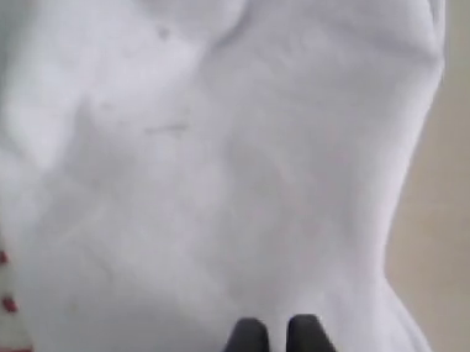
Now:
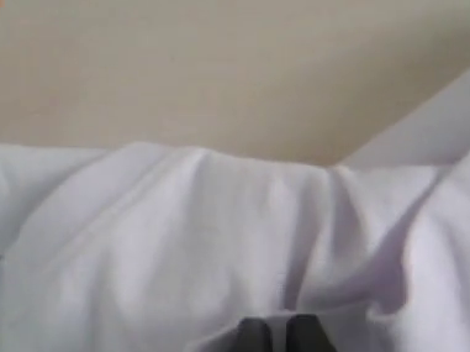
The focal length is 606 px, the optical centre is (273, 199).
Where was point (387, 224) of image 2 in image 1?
out of view
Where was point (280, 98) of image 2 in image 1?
out of view
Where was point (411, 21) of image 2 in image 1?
out of view
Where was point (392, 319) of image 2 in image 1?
out of view
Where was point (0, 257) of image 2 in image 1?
out of view
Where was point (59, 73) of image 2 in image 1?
out of view
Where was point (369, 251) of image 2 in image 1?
out of view
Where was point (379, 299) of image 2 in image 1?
out of view
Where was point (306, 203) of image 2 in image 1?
out of view
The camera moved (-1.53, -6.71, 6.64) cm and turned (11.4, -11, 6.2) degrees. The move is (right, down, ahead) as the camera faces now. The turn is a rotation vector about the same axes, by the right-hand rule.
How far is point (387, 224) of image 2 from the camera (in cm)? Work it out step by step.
In image 1: out of view, so can't triangulate
Depth by eye ~ 12.3 cm
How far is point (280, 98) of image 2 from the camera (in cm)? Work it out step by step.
In image 1: out of view, so can't triangulate
Depth by eye ~ 16.8 cm
